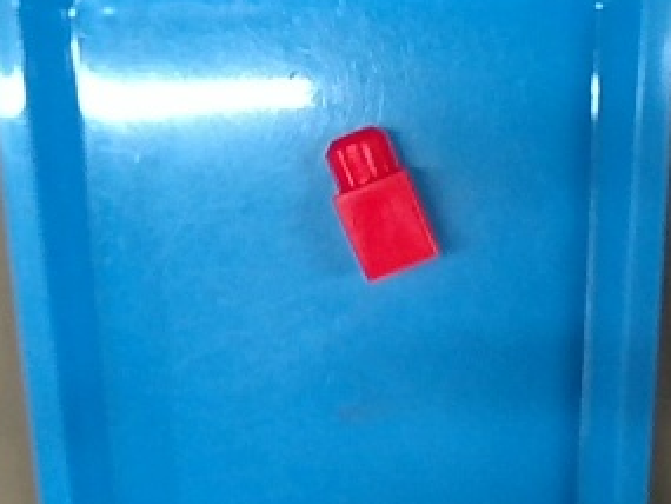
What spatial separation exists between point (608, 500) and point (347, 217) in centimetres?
16.7

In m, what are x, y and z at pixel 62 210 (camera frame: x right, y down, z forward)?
(-0.112, -0.016, 0.396)

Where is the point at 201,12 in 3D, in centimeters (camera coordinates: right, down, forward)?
(-5.3, -9.6, 39.1)

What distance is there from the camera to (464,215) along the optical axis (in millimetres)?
394

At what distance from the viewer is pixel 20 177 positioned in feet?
1.253

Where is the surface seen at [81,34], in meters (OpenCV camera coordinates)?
(-0.103, -0.088, 0.396)

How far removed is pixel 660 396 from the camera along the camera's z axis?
398 mm

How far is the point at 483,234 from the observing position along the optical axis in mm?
394

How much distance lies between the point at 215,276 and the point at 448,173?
0.111 metres

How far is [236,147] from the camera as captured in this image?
0.398 metres

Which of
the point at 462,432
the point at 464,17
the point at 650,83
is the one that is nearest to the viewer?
the point at 650,83

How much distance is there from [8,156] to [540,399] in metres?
0.245

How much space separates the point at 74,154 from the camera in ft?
1.312

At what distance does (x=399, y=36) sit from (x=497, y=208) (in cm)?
8.2

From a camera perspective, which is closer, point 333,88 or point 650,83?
point 650,83

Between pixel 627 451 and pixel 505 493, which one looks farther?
pixel 505 493

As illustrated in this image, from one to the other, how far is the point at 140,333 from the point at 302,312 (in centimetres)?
7.3

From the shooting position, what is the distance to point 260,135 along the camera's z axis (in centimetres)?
39.7

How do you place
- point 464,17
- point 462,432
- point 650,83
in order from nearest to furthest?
point 650,83
point 464,17
point 462,432

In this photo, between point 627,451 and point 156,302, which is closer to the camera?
point 627,451

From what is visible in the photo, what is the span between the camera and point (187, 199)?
1.322 feet

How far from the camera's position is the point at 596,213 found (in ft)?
1.260

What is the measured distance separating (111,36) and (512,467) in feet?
0.831
